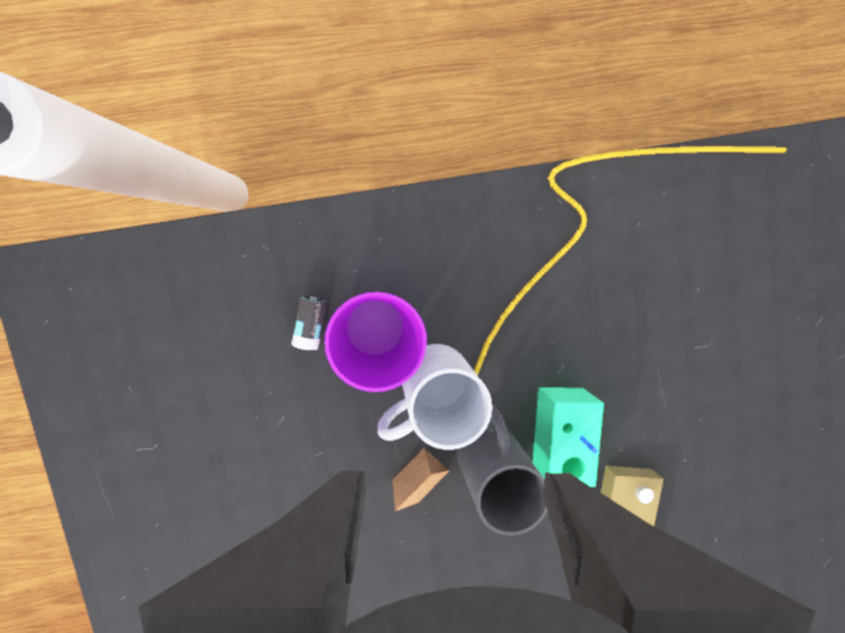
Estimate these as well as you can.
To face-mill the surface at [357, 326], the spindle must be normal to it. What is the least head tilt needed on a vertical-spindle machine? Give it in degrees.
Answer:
0
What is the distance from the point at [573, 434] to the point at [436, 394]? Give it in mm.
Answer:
147
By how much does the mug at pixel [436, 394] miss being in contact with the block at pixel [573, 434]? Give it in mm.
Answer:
79
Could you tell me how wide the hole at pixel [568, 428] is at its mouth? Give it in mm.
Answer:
12
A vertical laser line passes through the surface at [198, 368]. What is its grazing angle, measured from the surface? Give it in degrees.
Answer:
90
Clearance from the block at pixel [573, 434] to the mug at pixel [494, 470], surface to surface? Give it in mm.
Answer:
20
